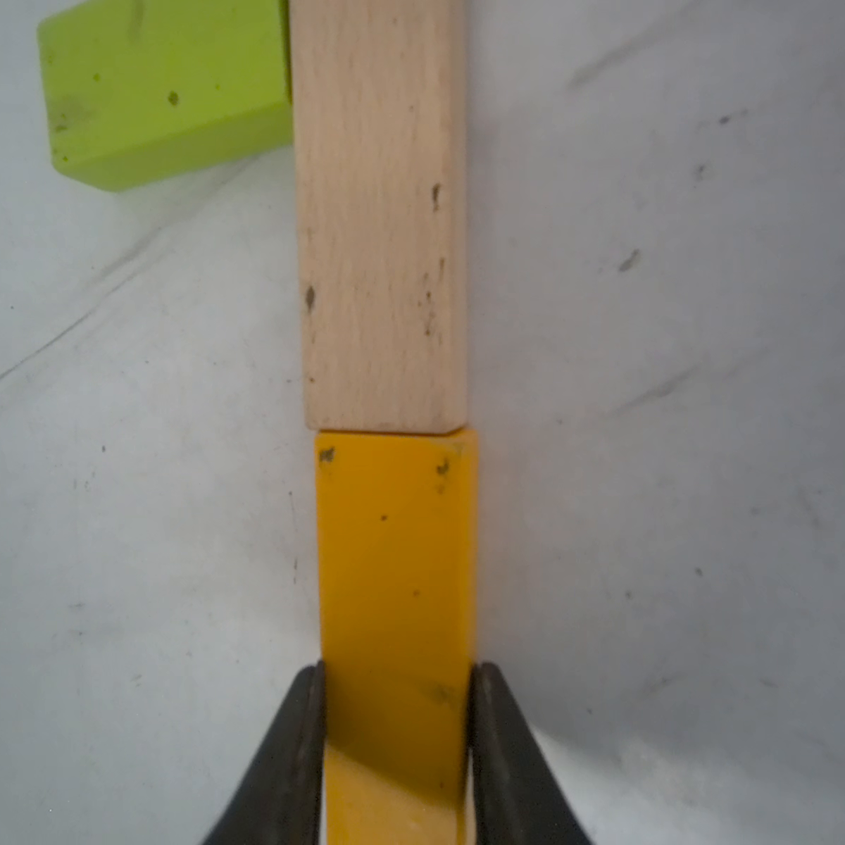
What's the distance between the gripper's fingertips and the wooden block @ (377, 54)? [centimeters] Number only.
10.8
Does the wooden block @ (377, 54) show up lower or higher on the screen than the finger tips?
higher
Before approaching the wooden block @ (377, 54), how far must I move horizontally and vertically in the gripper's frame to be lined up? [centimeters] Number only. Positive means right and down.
(-0.4, -10.3)
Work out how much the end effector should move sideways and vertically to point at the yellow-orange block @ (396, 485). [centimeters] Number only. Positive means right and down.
(-0.1, -4.3)
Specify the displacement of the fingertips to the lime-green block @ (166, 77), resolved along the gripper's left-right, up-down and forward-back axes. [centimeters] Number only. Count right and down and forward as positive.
(-4.5, -10.2, 4.5)
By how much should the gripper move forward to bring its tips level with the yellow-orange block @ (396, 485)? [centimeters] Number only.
0.6
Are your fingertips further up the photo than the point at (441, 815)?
yes
